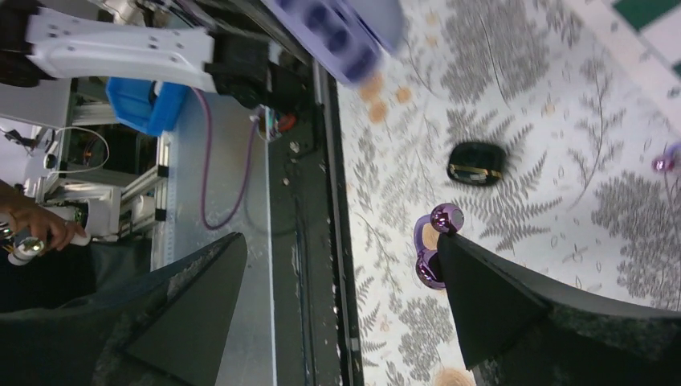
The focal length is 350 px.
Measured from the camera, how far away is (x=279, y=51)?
1.906ft

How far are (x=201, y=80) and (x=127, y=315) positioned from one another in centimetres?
42.0

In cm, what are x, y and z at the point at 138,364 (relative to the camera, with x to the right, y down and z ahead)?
(-4.3, 3.5, 7.3)

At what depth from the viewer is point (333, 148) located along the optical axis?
0.480 m

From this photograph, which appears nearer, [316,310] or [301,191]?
[316,310]

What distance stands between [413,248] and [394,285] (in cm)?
4.7

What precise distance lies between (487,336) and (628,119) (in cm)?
27.2

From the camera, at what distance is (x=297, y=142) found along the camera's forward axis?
51.8 cm

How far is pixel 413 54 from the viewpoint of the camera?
0.415 meters

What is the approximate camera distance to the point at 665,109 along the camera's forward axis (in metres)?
0.257

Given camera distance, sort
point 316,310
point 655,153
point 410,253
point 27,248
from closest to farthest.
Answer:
point 655,153, point 410,253, point 316,310, point 27,248

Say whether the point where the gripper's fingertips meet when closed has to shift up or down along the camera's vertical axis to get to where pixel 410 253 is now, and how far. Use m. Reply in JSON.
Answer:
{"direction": "down", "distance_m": 0.044}

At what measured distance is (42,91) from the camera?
184.1 centimetres

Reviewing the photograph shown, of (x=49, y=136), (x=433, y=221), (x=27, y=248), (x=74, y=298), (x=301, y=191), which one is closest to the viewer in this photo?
(x=433, y=221)

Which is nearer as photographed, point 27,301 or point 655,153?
point 655,153

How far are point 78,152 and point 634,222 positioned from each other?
7.921 ft

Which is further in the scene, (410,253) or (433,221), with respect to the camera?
(410,253)

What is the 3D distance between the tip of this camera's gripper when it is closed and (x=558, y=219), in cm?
23.3

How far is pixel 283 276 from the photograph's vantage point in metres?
0.503

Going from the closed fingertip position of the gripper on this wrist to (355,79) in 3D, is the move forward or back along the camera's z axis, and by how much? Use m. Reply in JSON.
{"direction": "forward", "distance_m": 0.027}

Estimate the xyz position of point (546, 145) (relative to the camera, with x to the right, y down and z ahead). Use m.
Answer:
(0.181, -0.045, 0.307)

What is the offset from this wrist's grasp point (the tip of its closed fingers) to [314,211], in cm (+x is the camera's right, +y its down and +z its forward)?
(-4.0, 0.1, 33.5)

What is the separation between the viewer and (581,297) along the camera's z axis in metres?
0.078

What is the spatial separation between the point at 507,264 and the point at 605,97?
26.6cm

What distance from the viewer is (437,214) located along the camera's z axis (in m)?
0.139

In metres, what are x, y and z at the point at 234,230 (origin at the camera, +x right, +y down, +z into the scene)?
(-0.189, 0.058, 0.603)

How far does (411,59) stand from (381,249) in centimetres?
22.9
